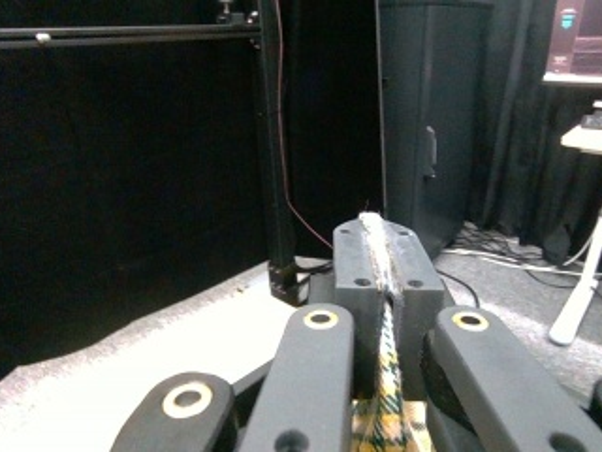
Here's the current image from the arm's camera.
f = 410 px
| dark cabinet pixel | (424,113) |
